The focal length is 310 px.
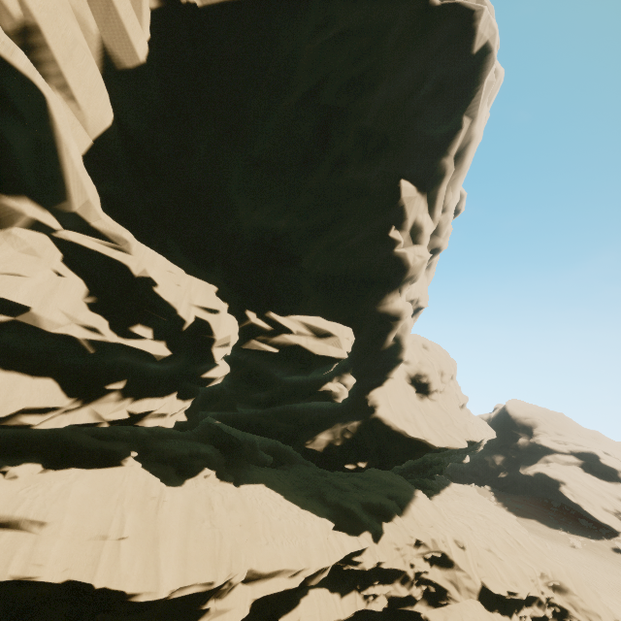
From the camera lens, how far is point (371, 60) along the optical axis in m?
16.0

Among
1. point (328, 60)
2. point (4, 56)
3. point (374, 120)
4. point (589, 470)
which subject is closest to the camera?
point (4, 56)

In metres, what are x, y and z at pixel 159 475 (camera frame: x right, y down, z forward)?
(-7.02, 7.70, 14.45)

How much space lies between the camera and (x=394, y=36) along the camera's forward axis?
15641mm

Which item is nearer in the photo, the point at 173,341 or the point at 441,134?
the point at 173,341

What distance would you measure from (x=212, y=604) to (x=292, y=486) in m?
10.6

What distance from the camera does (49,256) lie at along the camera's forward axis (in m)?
9.05

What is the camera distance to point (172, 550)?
10.6m

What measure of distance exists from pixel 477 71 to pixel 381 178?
803 centimetres

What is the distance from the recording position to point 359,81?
16.2 meters

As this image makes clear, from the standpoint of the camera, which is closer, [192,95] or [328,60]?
[192,95]

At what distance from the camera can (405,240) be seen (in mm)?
21141

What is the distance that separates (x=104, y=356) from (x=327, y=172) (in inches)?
559

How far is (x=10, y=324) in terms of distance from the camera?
8.05 metres

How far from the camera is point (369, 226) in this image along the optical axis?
1983 cm

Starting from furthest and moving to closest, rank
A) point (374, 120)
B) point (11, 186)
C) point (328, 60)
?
1. point (374, 120)
2. point (328, 60)
3. point (11, 186)

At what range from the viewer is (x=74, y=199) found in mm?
9117

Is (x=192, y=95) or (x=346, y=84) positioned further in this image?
(x=346, y=84)

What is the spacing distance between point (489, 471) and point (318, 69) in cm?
8057

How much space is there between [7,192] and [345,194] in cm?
1482

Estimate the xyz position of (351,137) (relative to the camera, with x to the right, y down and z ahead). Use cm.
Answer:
(232, -973, 1744)

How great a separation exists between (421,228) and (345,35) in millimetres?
11862

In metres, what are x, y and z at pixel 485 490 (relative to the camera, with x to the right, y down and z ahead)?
(35.41, 36.39, 62.78)
